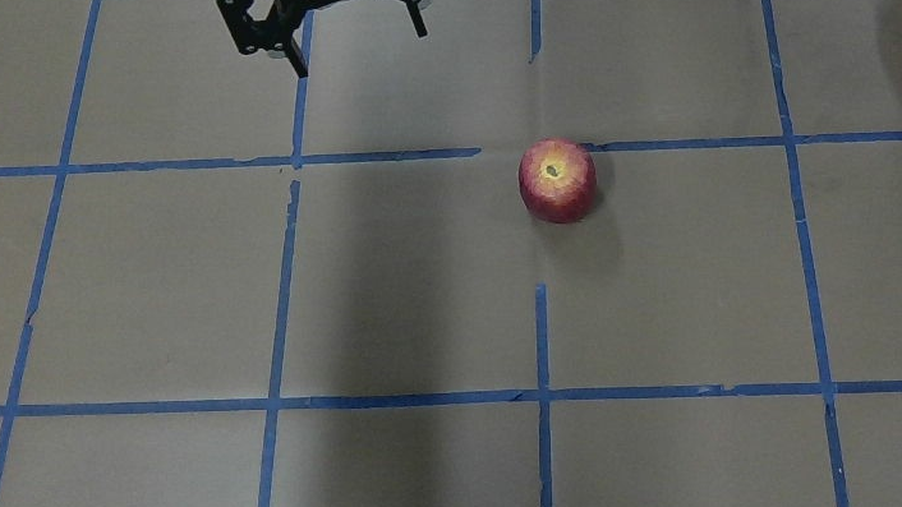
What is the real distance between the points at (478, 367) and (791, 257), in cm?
30.6
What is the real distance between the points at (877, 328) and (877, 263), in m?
0.06
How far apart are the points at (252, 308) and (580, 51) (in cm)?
41.3
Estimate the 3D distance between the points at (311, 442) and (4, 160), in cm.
44.2
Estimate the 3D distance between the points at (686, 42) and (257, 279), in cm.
48.9
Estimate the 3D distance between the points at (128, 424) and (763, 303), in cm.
58.0
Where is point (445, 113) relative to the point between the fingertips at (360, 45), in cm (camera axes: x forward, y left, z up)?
23.9, -4.3, -3.7
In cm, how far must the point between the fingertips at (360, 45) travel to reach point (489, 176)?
24.7
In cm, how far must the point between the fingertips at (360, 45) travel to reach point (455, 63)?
27.2
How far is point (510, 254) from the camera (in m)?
0.84
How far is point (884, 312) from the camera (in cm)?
79.9
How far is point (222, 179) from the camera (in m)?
0.89
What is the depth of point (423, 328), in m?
0.81
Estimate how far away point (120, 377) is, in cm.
81.0
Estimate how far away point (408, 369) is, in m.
0.80
